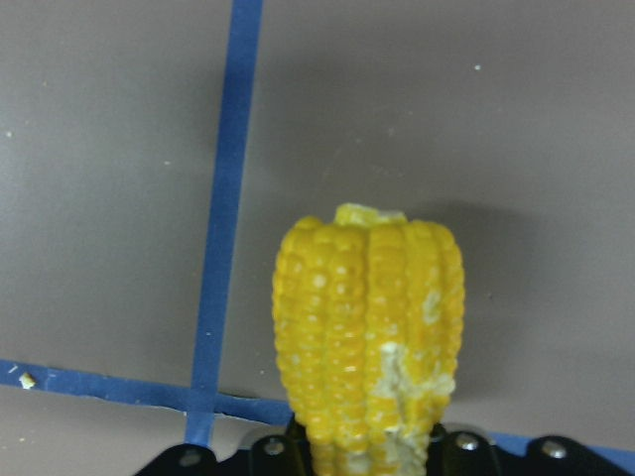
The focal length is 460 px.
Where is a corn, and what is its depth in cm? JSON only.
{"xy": [369, 293], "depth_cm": 10.7}
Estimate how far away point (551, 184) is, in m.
0.161
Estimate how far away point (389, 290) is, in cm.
10.6
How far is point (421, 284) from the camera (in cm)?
10.7
